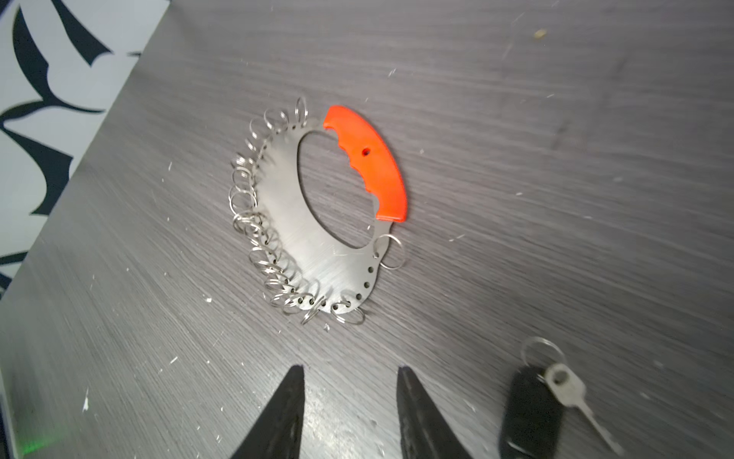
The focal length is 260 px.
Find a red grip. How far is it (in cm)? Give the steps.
Pixel: (371, 157)
Endpoints: (357, 170), (389, 151)
Size in pixels = √((389 − 357)² + (170 − 151)²) = 37 px
Physical size ≈ 2.7 cm
Distance = focal length × physical size / size in pixels = 260 × 2.7 / 37 = 19.0 cm
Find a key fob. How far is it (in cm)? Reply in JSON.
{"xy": [533, 410], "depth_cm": 12.3}
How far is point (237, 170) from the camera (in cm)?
25.7
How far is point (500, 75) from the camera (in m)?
0.173
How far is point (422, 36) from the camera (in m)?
0.207
